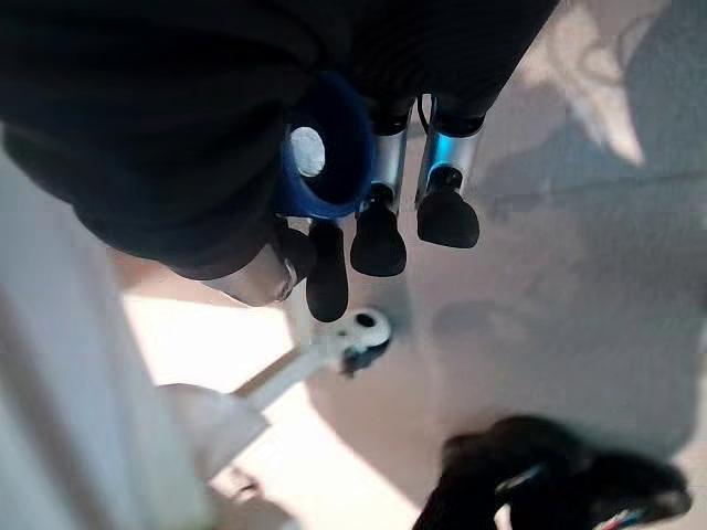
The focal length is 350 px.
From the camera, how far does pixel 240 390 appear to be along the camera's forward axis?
454mm

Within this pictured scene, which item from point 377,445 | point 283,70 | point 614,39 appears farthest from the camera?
point 377,445

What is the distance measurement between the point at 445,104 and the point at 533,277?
0.468 metres

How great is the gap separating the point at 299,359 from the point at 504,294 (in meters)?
0.322

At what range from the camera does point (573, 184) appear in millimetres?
426

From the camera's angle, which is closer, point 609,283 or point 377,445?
point 609,283

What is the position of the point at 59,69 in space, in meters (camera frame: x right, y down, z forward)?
(-0.030, -0.023, 0.037)

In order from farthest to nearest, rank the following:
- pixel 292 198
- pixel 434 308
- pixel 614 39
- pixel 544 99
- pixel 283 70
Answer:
pixel 434 308
pixel 544 99
pixel 614 39
pixel 292 198
pixel 283 70

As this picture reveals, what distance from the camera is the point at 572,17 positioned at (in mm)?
376

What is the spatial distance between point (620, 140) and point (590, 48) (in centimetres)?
10.5

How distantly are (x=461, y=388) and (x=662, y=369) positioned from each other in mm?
277

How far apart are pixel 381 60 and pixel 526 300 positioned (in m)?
0.510

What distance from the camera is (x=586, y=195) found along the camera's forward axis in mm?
423

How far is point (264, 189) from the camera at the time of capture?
65 millimetres

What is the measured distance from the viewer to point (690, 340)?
1.340 feet

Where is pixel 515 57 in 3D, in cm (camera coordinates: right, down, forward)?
(4.1, -5.1, 8.0)

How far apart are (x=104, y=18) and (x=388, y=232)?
9.6 centimetres

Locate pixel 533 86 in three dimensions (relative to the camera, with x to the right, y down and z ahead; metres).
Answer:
(0.236, -0.234, 0.419)

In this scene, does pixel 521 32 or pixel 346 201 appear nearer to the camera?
pixel 521 32

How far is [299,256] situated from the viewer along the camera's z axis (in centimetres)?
9.5

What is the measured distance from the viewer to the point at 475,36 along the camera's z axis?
7.1cm

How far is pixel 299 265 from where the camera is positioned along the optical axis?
0.096 m

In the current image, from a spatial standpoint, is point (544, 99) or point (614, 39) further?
point (544, 99)
